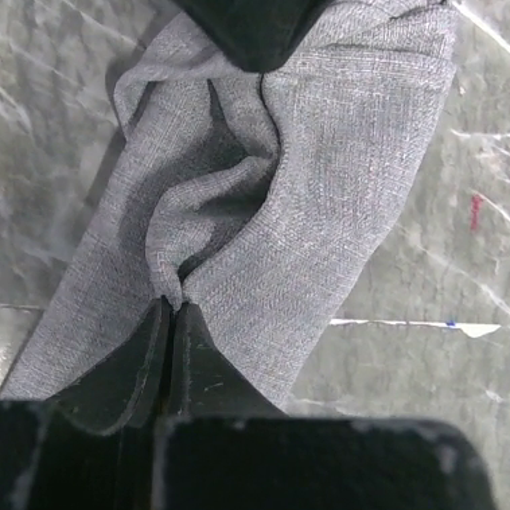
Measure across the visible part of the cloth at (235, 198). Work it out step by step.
True size ≈ 8.6 cm
Edges: (122, 155), (373, 250)
Size in the image = √((373 - 122)² + (250 - 155)²) = 268 px
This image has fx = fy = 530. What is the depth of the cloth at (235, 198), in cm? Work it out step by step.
Distance from the camera = focal length × true size / size in the image = 530 × 8.6 / 268 = 17.0 cm
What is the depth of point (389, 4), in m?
0.16
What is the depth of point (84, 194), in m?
0.17
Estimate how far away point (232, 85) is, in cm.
16.1
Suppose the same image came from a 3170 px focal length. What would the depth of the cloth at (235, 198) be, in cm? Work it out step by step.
Distance from the camera = focal length × true size / size in the image = 3170 × 8.6 / 268 = 101.7 cm
